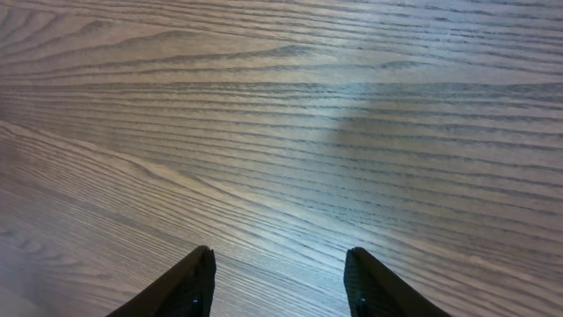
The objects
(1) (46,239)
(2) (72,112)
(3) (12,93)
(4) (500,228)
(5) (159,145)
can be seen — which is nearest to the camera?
(4) (500,228)

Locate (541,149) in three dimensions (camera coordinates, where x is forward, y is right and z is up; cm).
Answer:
(16.7, 15.5, 0.5)

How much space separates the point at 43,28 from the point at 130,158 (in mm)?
149

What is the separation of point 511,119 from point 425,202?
0.235 ft

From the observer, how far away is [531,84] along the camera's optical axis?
0.526 ft

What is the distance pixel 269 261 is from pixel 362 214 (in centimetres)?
9.7

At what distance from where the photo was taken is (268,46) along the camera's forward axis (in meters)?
0.204

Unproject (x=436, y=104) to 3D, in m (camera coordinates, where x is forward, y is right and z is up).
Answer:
(0.179, 0.099, 0.033)

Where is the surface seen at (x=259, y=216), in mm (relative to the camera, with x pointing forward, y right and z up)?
(246, -16, -50)

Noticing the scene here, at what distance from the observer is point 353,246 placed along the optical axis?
22.4 centimetres

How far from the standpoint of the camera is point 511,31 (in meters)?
0.157

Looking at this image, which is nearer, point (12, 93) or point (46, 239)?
point (12, 93)

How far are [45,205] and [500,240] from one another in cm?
46.3

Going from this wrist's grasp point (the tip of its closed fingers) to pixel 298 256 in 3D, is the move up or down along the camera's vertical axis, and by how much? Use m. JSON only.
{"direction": "down", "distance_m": 0.050}

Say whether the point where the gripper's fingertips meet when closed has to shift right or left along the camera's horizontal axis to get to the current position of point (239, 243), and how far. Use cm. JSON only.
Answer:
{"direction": "left", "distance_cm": 3.6}

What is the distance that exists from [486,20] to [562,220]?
12.9 cm

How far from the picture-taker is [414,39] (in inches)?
6.82

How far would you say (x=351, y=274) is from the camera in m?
0.088

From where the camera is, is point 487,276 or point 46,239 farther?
point 46,239

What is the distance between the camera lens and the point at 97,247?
33.6 centimetres

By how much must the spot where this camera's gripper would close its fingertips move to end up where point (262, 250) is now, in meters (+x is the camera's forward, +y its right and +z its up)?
(0.160, -0.014, -0.048)

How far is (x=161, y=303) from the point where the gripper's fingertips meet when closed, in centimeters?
4.4

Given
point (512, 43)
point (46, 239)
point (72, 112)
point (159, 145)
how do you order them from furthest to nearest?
point (46, 239) → point (72, 112) → point (159, 145) → point (512, 43)

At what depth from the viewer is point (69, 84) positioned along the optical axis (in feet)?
0.921

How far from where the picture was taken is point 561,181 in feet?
0.549

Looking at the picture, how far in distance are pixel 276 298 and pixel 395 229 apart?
13.0cm

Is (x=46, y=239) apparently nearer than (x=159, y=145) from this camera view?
No
